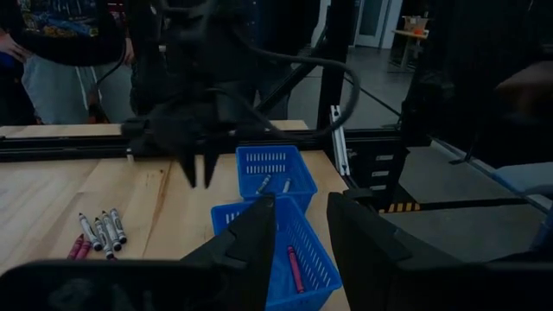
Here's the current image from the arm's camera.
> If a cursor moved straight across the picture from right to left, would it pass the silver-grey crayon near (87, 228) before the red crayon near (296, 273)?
no
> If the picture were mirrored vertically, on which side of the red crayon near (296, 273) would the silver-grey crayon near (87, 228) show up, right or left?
left
